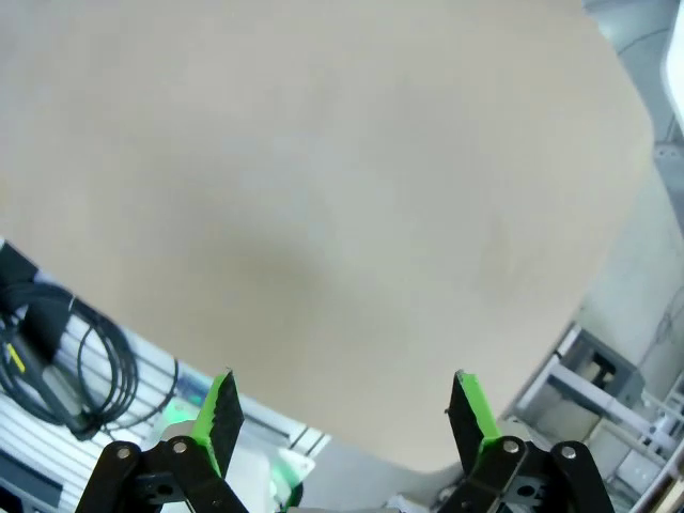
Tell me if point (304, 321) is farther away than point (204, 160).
yep
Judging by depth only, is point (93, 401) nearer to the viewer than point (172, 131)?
nope
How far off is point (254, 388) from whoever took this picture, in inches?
13.4 inches
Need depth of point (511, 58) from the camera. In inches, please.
13.0 inches
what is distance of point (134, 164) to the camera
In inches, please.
10.4 inches
